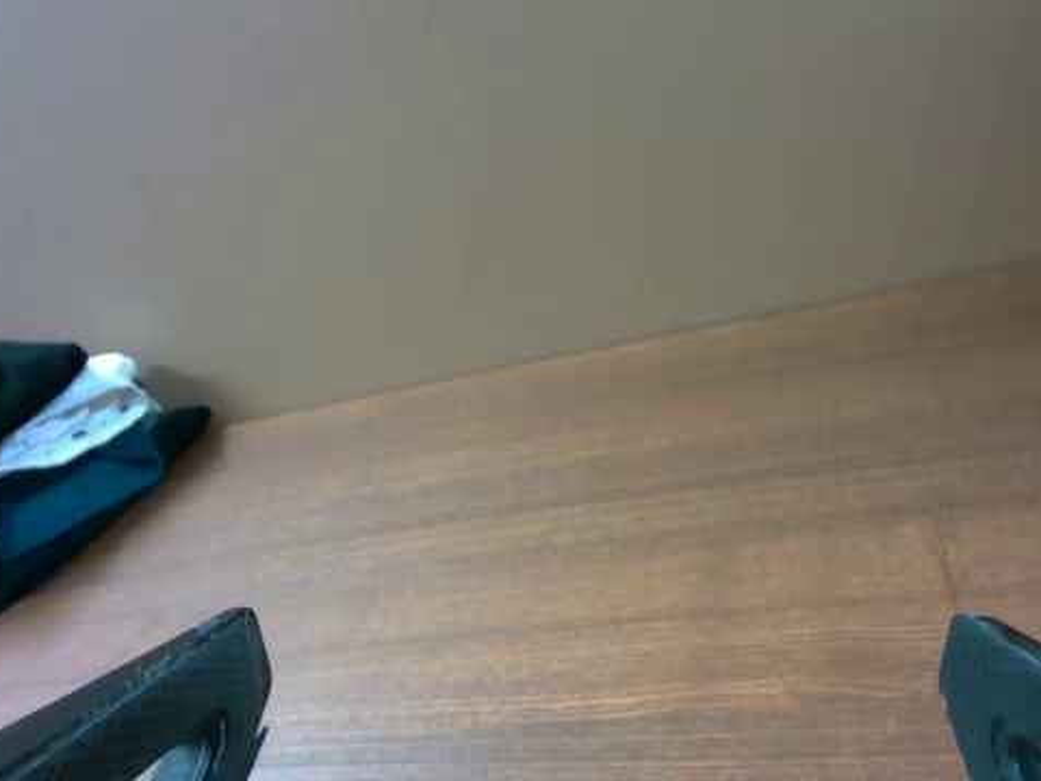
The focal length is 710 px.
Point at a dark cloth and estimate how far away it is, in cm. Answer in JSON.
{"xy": [55, 506], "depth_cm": 56.2}
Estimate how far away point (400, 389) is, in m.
0.688
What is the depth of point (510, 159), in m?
0.557
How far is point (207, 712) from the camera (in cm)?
8.0
